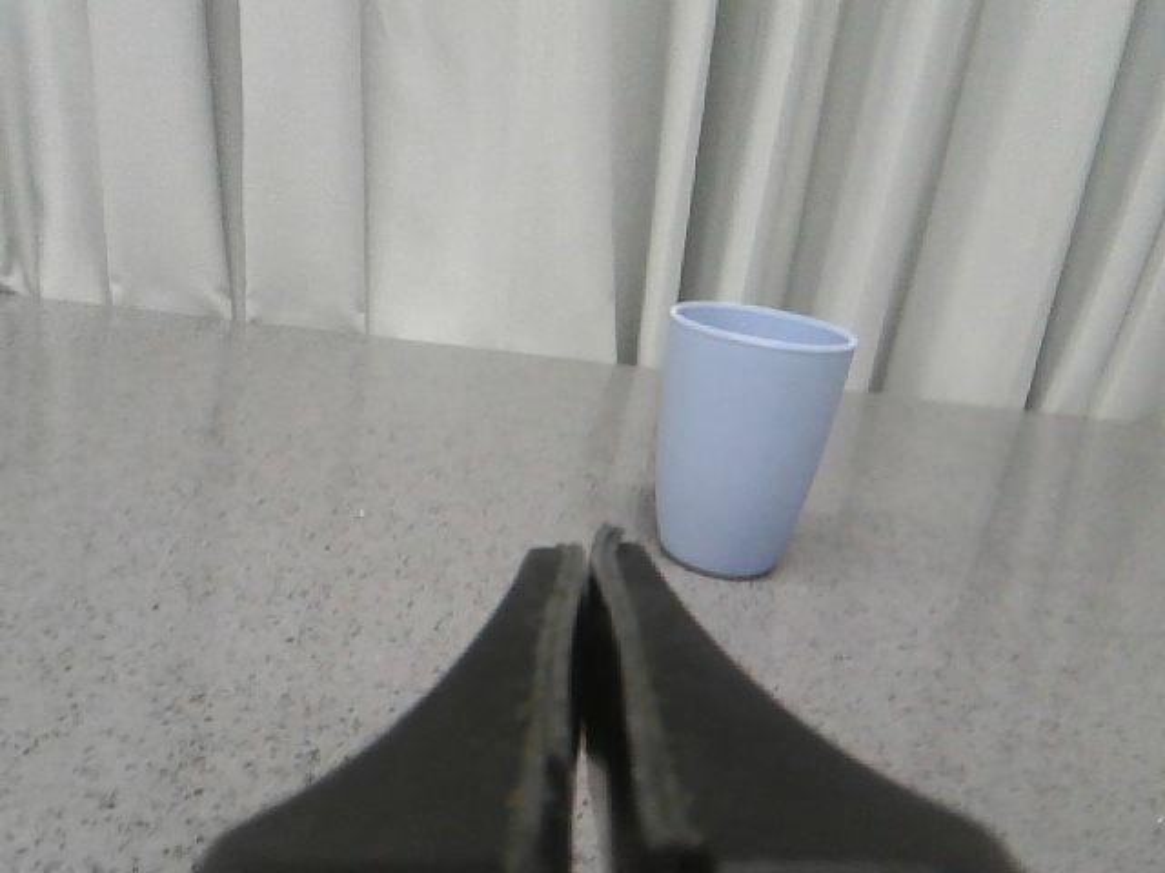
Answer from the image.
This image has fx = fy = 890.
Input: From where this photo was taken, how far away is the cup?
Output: It's roughly 34.3 cm from the lens.
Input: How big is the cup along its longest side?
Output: Estimated 12.5 cm.
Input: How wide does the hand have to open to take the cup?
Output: It measures about 6.8 cm.
